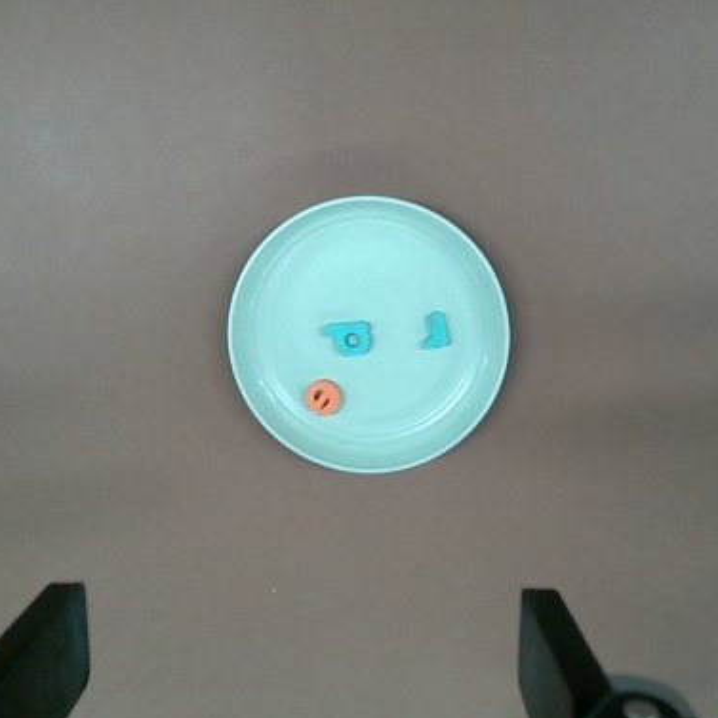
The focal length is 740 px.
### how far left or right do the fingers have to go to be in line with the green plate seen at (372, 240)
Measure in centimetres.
Right 2.4 cm.

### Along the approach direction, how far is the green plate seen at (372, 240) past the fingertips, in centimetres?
37.3 cm.

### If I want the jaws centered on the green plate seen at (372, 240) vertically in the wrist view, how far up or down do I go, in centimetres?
Up 8.5 cm.

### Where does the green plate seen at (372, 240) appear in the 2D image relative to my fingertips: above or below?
Above.

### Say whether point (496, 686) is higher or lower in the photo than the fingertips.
Lower.

